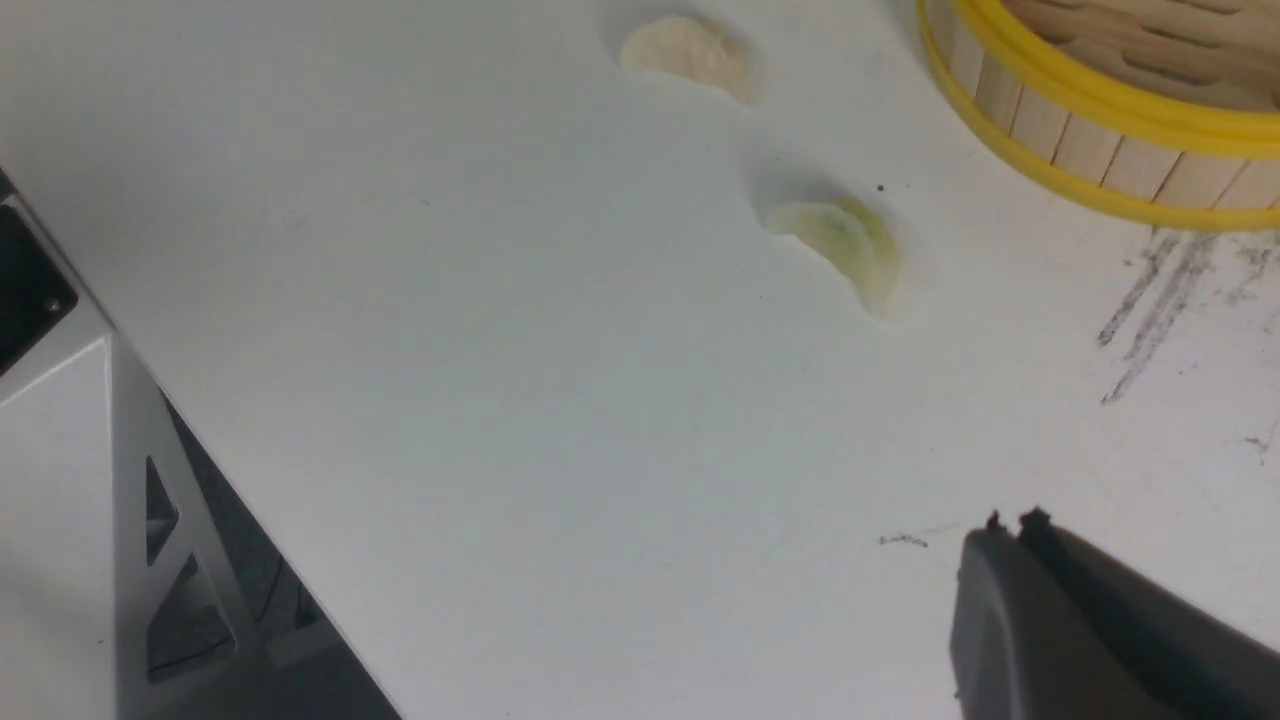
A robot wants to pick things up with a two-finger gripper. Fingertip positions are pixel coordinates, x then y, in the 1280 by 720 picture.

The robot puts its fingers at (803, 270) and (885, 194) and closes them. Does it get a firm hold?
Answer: Yes

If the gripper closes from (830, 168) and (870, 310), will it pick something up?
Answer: No

